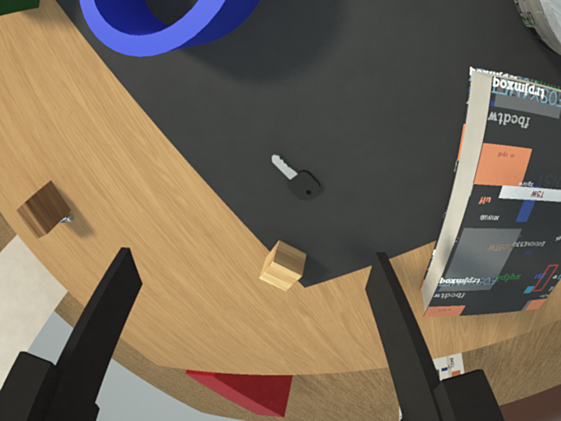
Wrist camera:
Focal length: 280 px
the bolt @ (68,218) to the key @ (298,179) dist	292 mm
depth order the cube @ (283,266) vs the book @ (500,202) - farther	the cube
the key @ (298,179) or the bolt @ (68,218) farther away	the bolt
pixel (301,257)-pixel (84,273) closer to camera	pixel (301,257)
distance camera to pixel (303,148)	182 mm
